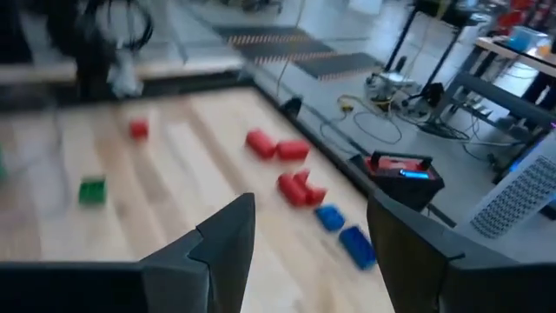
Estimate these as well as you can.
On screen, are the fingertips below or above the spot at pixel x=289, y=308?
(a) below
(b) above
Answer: (b) above
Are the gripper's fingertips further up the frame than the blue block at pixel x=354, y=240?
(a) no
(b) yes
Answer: (b) yes
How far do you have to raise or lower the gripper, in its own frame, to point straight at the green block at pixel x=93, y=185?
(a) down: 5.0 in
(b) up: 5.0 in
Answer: (a) down: 5.0 in
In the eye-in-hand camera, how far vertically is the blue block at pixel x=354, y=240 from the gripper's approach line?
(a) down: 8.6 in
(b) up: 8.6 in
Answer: (a) down: 8.6 in
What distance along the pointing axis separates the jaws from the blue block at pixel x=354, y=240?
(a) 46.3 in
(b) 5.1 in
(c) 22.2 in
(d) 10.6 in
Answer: (d) 10.6 in
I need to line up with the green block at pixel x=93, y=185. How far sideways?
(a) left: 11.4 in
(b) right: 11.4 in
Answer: (a) left: 11.4 in
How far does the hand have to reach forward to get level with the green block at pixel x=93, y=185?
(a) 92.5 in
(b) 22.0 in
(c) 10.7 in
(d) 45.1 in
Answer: (c) 10.7 in
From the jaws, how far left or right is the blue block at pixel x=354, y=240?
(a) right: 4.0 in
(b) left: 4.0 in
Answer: (a) right: 4.0 in
